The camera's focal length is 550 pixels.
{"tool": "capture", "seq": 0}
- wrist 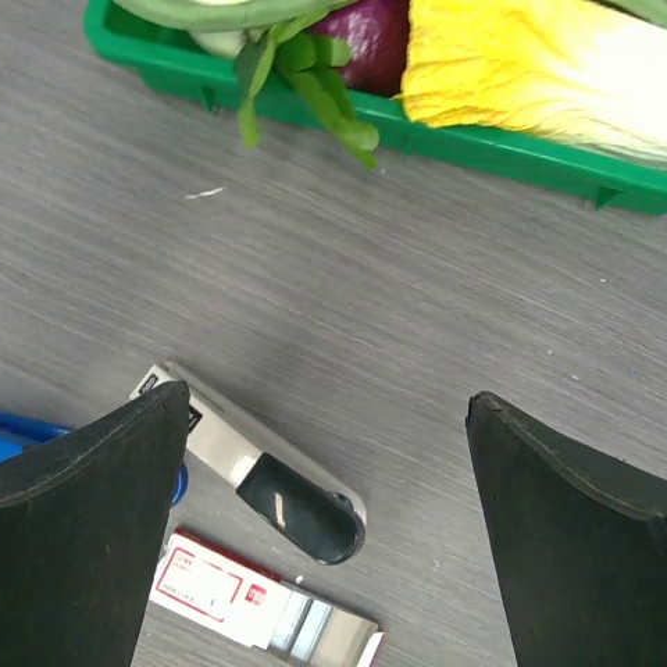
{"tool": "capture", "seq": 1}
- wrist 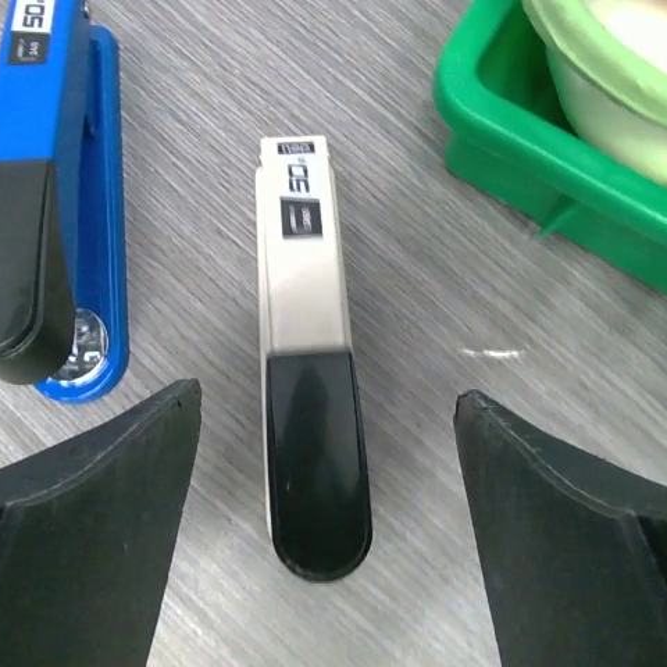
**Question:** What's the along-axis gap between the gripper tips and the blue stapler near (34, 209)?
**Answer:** ~1.8 in

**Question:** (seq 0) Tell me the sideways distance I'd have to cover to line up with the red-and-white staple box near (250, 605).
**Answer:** left 1.8 in

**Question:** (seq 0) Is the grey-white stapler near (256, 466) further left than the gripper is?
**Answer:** yes

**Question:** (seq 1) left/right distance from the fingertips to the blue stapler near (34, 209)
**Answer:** left 3.4 in

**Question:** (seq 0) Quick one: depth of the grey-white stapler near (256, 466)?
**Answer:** ~10.7 in

